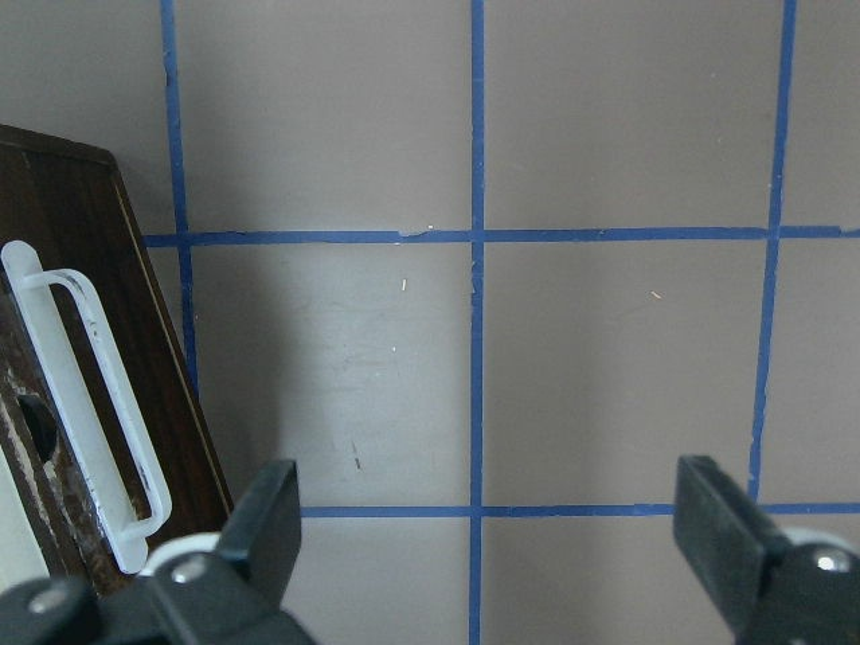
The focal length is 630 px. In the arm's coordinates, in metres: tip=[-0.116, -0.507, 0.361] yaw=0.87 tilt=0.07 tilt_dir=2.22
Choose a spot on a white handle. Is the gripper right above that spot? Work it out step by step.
White handle: at (31, 282)
Spot straight below the gripper: (458, 309)
Offset right in the image ≈ -0.236 m
Offset up in the image ≈ 0.038 m
Image right, in the arm's axes = (cos(yaw), sin(yaw)) = (cos(0.87), sin(0.87)) = (0.645, 0.764)
Image up, in the arm's axes = (-sin(yaw), cos(yaw)) = (-0.764, 0.645)
Move = offset right × image right + offset up × image up = -0.236 × (0.645, 0.764) + 0.038 × (-0.764, 0.645) = (-0.181, -0.156) m
Target = tip + move = (-0.116, -0.507) + (-0.181, -0.156) = (-0.297, -0.663) m
Length of the move = √((-0.181)² + (-0.156)²) = 0.239 m
Lined up (within 0.02 m)? 0.239 ≥ 0.02, so no
